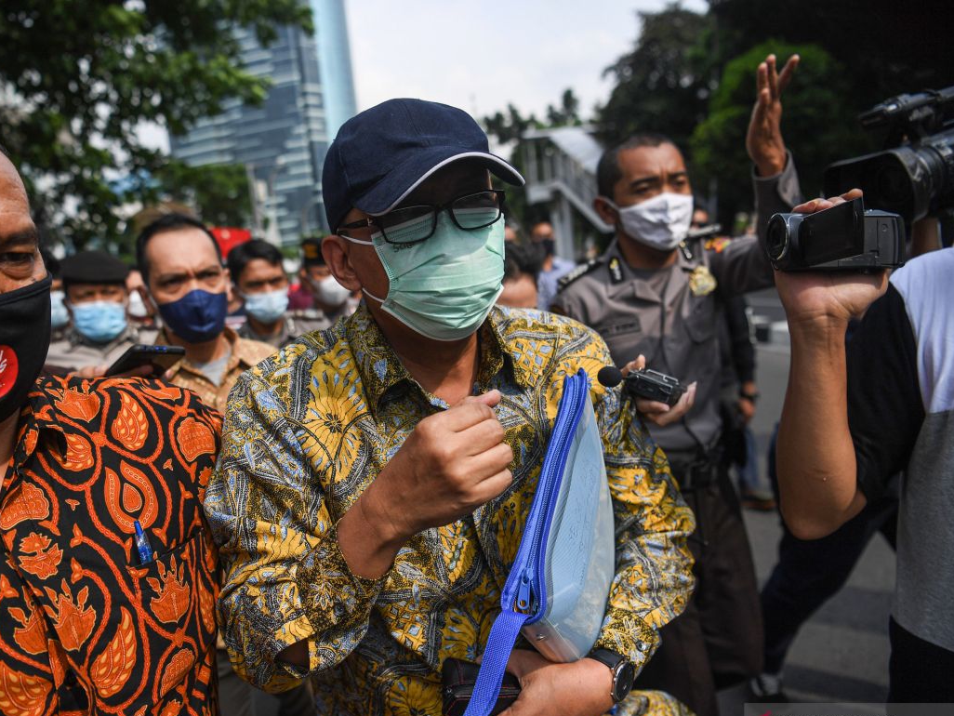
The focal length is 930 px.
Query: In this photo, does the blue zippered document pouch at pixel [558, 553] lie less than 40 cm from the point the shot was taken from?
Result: No.
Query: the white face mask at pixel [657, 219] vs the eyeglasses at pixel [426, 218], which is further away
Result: The white face mask.
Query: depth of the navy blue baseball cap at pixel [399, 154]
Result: Approx. 89.8 cm.
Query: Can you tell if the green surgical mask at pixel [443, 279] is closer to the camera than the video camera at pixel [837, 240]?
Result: No.
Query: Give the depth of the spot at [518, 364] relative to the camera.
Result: Approx. 97.4 cm.
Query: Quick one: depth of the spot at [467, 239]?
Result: Approx. 95.5 cm.
